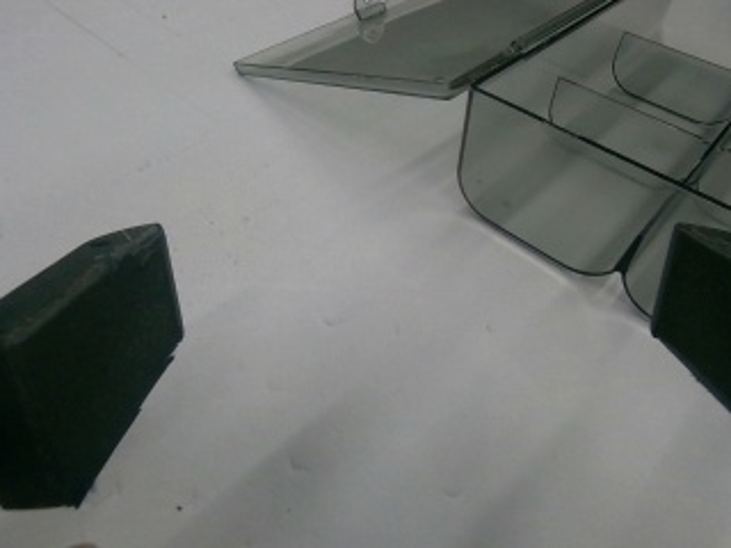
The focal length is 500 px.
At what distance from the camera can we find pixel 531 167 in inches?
5.98

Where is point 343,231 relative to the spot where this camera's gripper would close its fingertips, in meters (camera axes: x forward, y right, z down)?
(0.059, -0.017, -0.010)

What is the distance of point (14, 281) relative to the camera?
15.0 centimetres

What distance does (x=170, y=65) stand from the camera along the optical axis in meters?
0.233

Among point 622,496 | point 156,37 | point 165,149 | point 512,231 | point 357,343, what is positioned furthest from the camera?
point 156,37

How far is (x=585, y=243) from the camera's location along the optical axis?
16.2cm

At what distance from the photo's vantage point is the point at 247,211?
17.1 cm

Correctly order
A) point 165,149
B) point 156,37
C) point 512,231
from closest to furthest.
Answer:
point 512,231 → point 165,149 → point 156,37

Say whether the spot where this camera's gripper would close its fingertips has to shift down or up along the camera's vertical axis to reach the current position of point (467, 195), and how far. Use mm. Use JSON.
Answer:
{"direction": "up", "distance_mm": 23}

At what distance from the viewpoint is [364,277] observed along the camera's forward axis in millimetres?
154

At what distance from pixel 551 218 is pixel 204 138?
0.134 metres

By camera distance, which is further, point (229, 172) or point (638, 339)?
point (229, 172)

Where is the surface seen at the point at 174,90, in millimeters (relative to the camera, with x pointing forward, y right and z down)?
(219, -83, -80)

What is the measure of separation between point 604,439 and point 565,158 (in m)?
0.081

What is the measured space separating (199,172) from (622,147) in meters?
0.168

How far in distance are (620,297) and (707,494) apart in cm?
5.8

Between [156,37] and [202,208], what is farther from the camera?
[156,37]

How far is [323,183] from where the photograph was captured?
0.182m

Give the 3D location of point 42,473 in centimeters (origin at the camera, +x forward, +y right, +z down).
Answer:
(5.8, -3.7, 2.3)

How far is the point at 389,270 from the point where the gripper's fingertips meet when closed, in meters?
0.049

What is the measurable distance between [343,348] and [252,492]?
0.140 feet

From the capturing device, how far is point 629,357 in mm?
137

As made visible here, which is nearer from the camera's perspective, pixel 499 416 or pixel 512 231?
pixel 499 416

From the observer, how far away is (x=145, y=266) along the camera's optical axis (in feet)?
0.252

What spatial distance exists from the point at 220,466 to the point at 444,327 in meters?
0.069

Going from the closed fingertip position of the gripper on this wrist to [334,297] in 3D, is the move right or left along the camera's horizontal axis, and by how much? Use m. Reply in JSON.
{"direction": "left", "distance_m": 0.019}

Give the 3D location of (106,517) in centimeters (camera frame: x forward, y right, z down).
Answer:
(11.0, -5.6, 5.3)
